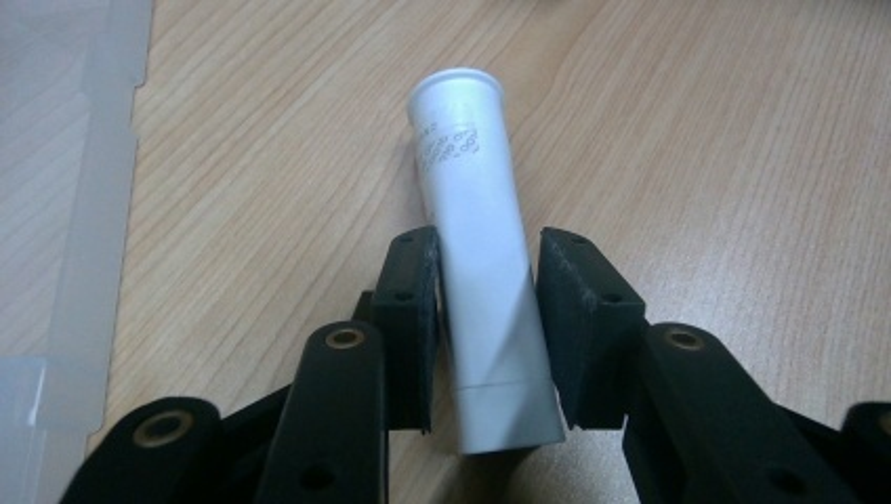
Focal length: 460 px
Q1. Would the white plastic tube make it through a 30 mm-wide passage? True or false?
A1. True.

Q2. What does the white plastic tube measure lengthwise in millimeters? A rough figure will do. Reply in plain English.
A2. Around 76 mm, longest side.

